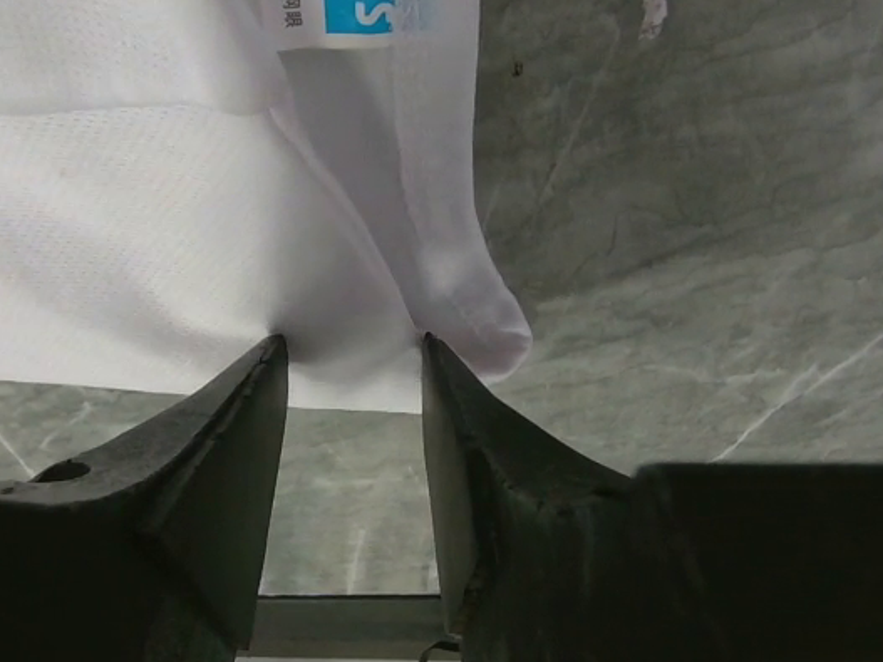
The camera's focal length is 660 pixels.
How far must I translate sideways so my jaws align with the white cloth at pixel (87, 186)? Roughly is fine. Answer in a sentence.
Lining my fingers up with the white cloth takes a sideways move of 2 inches to the left.
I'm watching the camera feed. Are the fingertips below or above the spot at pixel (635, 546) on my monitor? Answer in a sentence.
In the picture, the fingertips are above the spot at pixel (635, 546).
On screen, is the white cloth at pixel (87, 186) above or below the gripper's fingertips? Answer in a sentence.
The white cloth at pixel (87, 186) appears above the gripper's fingertips in the camera image.
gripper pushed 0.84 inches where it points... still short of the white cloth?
no
